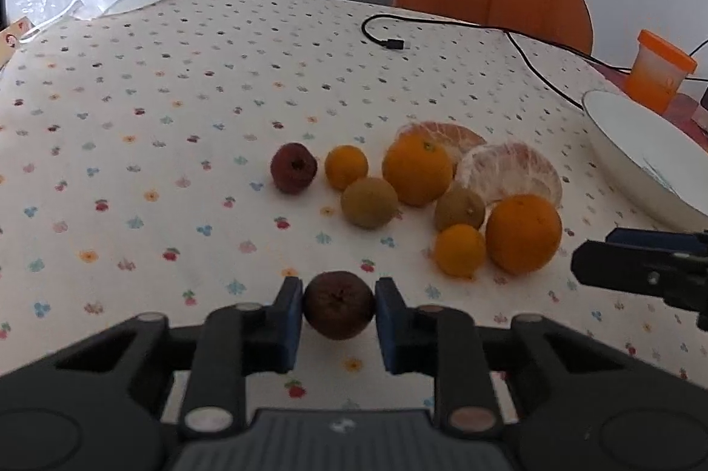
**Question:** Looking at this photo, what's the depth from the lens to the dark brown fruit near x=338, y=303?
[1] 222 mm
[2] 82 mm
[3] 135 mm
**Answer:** 3

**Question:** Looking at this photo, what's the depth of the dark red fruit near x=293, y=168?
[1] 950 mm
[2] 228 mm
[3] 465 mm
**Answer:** 2

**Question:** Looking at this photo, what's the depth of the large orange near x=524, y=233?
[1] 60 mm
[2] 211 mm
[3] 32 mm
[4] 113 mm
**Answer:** 2

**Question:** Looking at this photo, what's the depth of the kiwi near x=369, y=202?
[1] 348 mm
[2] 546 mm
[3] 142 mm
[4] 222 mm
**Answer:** 4

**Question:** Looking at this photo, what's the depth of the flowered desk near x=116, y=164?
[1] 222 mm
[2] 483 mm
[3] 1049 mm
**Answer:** 1

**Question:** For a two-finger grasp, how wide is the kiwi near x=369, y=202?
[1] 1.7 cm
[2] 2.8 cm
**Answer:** 2

